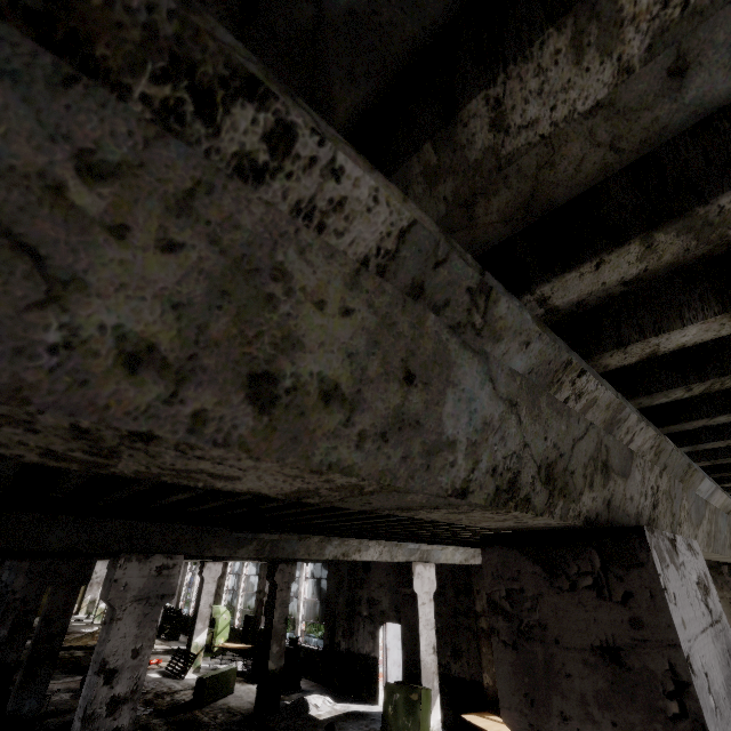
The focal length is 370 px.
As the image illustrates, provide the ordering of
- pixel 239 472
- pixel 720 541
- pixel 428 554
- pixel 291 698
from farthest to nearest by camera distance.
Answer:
pixel 291 698 > pixel 428 554 > pixel 720 541 > pixel 239 472

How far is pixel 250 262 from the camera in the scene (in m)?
0.46

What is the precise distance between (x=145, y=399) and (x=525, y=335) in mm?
743

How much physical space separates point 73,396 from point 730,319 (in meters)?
1.61

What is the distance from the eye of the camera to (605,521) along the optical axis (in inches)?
48.6

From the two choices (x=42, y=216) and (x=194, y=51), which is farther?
(x=194, y=51)

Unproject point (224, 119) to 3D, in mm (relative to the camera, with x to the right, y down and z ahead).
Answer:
(-160, -280, 415)

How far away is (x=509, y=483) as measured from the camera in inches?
33.4

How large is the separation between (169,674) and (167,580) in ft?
45.7

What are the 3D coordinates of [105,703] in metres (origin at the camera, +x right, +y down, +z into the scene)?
(-3.09, 4.02, 4.35)

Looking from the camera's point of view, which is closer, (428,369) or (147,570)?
(428,369)

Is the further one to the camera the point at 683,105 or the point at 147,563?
the point at 147,563

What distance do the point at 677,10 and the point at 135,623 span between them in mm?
6717

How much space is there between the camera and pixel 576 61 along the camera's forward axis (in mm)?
561

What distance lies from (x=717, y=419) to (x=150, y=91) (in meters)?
2.56

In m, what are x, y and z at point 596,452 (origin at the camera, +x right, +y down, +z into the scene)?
(0.75, 0.28, 1.18)

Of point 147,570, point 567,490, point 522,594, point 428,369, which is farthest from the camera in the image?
point 147,570

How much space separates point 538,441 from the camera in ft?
3.06

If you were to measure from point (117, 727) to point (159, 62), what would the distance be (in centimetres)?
668

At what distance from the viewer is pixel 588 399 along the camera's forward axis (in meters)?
1.08

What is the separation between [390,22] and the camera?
650 millimetres

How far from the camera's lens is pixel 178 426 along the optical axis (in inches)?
16.0

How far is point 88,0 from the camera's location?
33 cm
